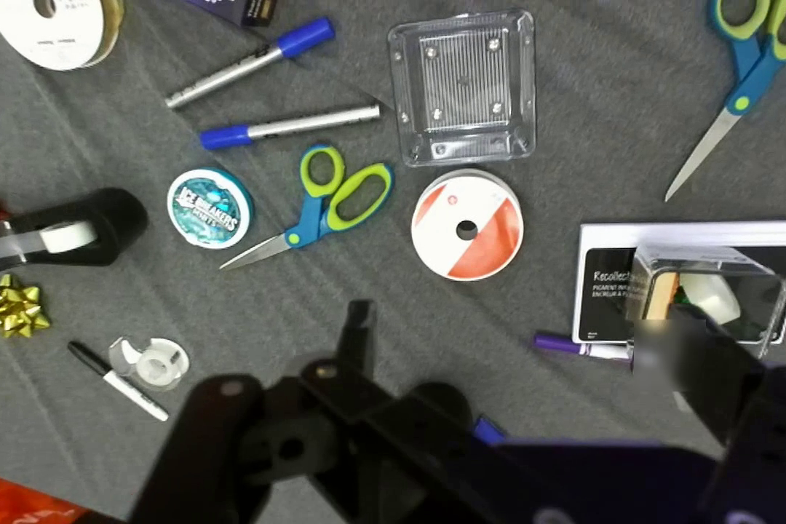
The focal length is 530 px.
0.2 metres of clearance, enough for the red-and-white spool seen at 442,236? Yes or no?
Yes.
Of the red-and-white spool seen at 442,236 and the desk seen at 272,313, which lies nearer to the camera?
The red-and-white spool is closest.
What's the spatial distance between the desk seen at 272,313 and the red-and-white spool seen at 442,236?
Approximately 20.8 centimetres.
